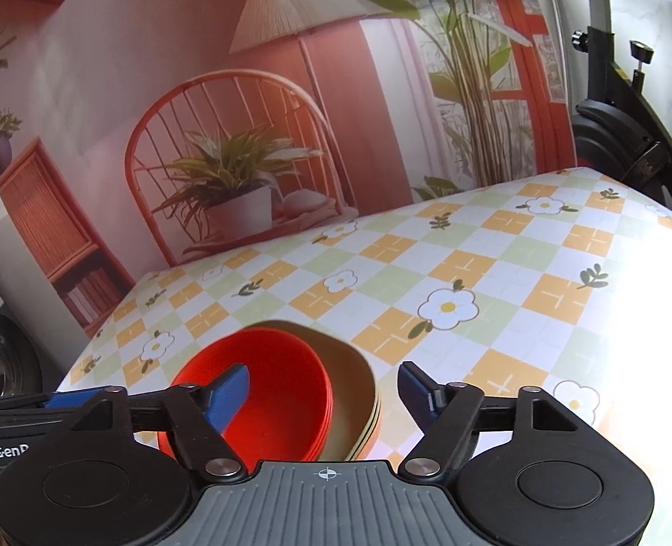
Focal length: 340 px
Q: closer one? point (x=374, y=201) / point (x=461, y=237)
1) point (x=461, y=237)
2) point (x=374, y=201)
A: 1
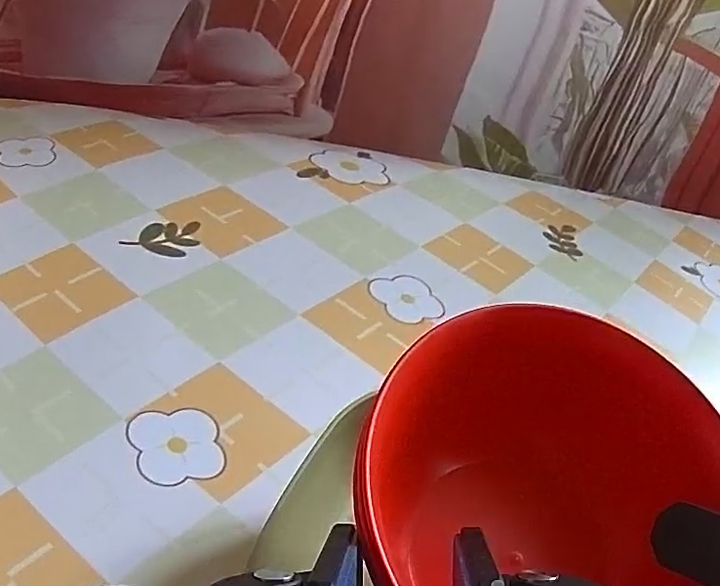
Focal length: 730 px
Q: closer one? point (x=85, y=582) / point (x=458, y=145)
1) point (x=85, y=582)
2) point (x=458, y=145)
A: 1
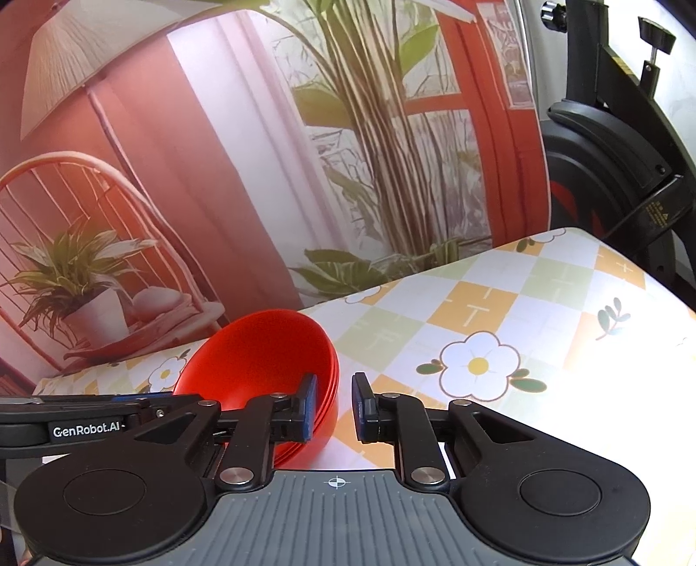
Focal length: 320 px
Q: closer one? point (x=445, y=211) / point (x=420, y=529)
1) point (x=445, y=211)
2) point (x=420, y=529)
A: 2
